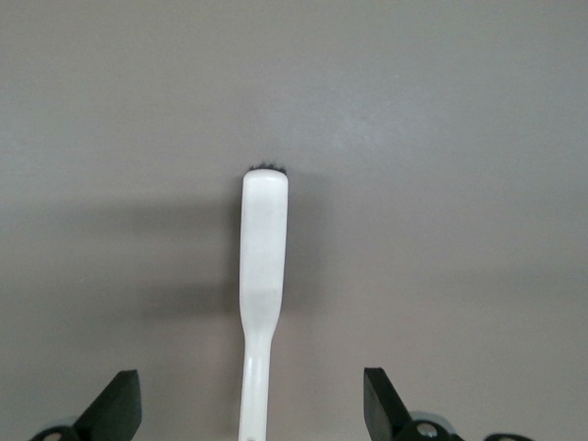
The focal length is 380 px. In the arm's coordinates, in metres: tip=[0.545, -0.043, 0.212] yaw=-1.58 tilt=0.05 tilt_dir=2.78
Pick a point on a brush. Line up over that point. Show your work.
Brush: at (263, 265)
Spot straight below the gripper: (266, 275)
Offset right in the picture ≈ -0.002 m
Offset up in the picture ≈ 0.009 m
Picture right, in the arm's axes = (cos(yaw), sin(yaw)) = (cos(-1.58), sin(-1.58)) = (-0.009, -1.000)
Picture up, in the arm's axes = (-sin(yaw), cos(yaw)) = (1.000, -0.009)
Move = offset right × picture right + offset up × picture up = -0.002 × (-0.009, -1.000) + 0.009 × (1.000, -0.009) = (0.009, 0.002) m
Goal = tip + move = (0.545, -0.043) + (0.009, 0.002) = (0.554, -0.041) m
Distance to move = √(0.009² + 0.002²) = 0.009 m
Already lined up (within 0.02 m)? 0.009 < 0.02, so yes
